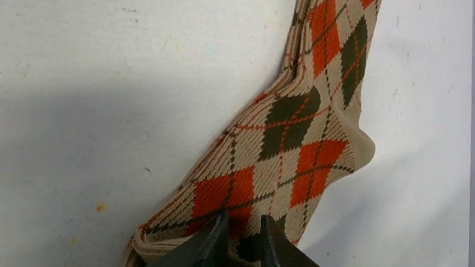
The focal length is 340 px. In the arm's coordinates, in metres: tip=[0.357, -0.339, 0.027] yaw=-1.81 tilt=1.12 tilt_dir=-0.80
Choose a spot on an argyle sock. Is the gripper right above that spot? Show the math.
Argyle sock: at (298, 140)
Spot straight below the gripper: (235, 219)
Error right in the picture ≈ 0.043 m
Error up in the picture ≈ 0.040 m
Picture right, in the arm's axes = (cos(yaw), sin(yaw)) = (cos(-1.81), sin(-1.81)) = (-0.237, -0.972)
Picture up, in the arm's axes = (-sin(yaw), cos(yaw)) = (0.972, -0.237)
Move = error right * picture right + error up * picture up = 0.043 * (-0.237, -0.972) + 0.040 * (0.972, -0.237) = (0.029, -0.051) m
New position = tip + move = (0.357, -0.339) + (0.029, -0.051) = (0.386, -0.390) m
Distance to move = sqrt(0.029^2 + (-0.051)^2) = 0.059 m
Lined up (within 0.02 m)? 0.059 >= 0.02, so no
